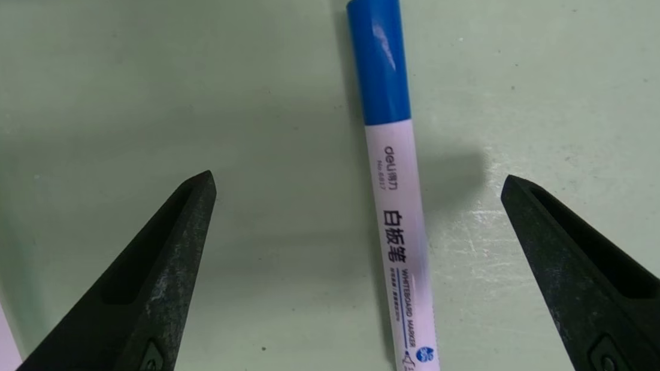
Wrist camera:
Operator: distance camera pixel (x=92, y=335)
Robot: Maybe 2.5 in.
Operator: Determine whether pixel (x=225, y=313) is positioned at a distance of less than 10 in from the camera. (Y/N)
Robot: Y.
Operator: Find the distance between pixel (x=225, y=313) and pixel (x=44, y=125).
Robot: ~3.8 in
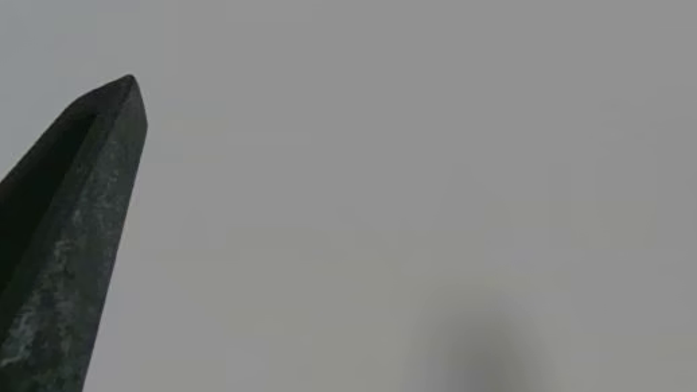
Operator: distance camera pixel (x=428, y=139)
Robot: Maybe 9.7 in.
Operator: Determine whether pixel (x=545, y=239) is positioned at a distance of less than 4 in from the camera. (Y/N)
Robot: N.
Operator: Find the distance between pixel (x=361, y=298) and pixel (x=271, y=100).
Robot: ~3.0 in
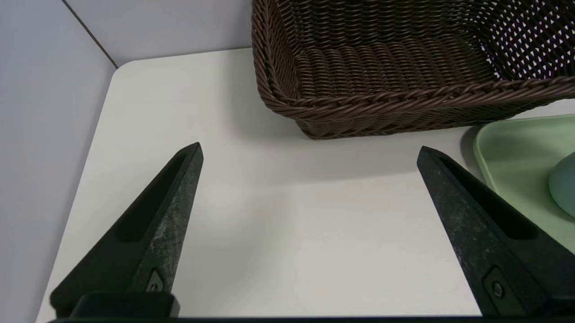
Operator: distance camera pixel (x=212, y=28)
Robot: Maybe 14.8 in.
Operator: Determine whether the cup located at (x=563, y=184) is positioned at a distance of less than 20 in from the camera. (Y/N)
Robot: Y.
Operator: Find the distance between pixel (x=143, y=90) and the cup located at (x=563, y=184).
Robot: ~18.4 in
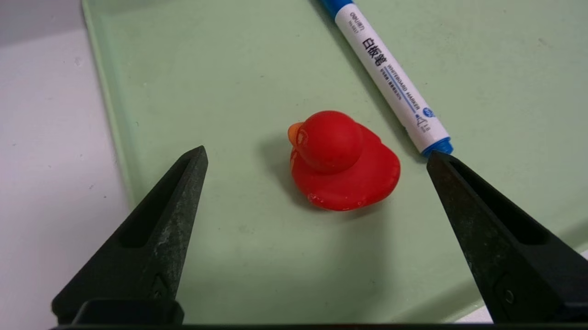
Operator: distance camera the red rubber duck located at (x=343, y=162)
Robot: Maybe 5.0 in.
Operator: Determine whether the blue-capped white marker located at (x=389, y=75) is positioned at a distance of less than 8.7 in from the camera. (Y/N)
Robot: Y.
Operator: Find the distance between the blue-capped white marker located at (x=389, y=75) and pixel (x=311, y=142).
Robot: ~3.0 in
